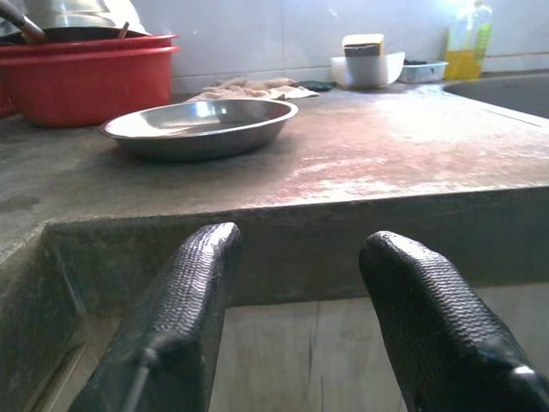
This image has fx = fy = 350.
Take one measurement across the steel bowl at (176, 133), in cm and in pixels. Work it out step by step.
Actual size ~ 14.2 cm
Edge pixels: (116, 140), (285, 122)
Size in the image = sqrt((285 - 116)**2 + (140 - 122)**2) = 170 px
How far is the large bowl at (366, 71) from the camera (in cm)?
63.4
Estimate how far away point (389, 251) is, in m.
0.087
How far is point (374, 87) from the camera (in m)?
0.639
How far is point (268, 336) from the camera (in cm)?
29.3
